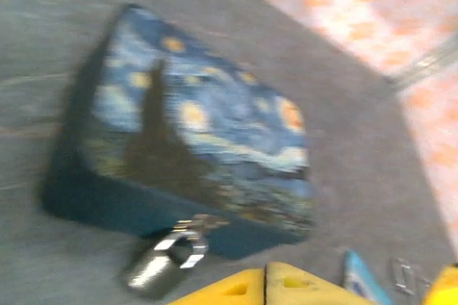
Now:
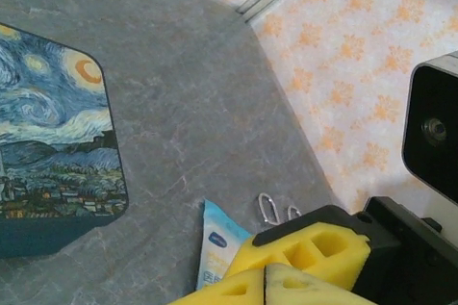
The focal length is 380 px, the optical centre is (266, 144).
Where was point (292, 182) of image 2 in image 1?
[426, 254]
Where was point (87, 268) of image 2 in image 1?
hidden
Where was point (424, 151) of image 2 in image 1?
moved
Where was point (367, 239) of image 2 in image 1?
moved
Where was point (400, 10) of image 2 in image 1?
out of view
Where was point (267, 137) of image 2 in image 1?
[406, 203]
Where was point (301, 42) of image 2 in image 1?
[450, 118]
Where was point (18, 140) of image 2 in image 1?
[250, 160]
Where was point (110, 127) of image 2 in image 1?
[306, 164]
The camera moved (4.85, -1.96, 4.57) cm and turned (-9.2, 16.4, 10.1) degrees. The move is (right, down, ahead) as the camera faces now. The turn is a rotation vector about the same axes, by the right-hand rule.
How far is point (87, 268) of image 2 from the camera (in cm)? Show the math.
Same point in image 1: hidden, so can't triangulate
Estimated depth: about 27.8 cm
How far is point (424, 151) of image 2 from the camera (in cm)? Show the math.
Same point in image 1: it moved, so can't triangulate
Estimated depth: about 13.1 cm
